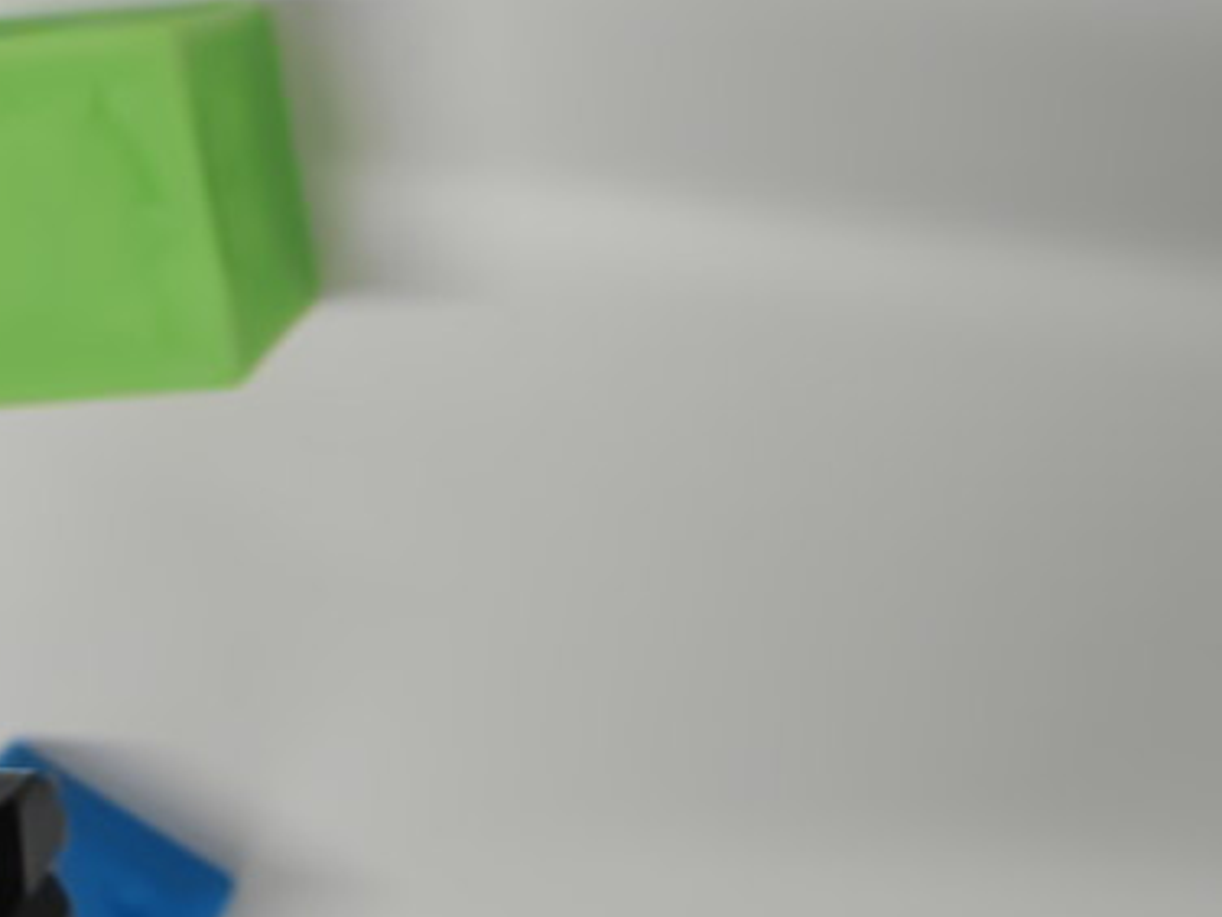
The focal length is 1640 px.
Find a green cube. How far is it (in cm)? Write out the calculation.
Position in the image: (73, 212)
Edges: (35, 19), (102, 394)
Apparent size = sqrt((102 - 35)^2 + (394 - 19)^2) = 381 px
True size ≈ 5.6 cm
Distance from the camera = focal length * true size / apparent size = 1640 * 5.6 / 381 = 24.1 cm
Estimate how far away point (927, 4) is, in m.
0.288
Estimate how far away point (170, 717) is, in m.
0.327
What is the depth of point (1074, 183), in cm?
29.8
